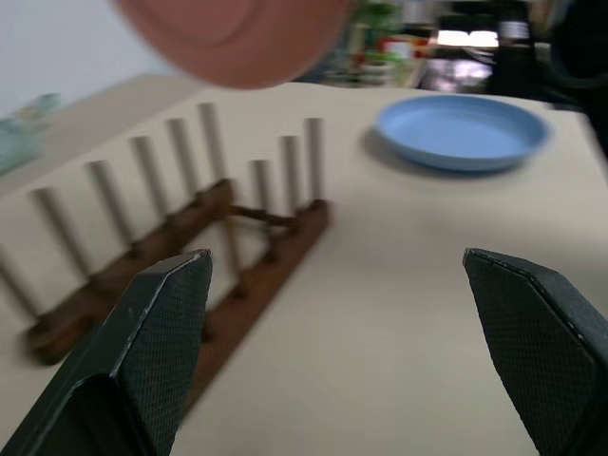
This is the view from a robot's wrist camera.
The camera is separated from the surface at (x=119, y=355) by 58 millimeters.
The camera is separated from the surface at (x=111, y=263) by 269 millimeters.
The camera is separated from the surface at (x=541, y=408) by 71 millimeters.
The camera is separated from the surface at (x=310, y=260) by 291 millimeters.
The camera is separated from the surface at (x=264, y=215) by 313 millimeters.
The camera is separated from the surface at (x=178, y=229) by 304 millimeters.
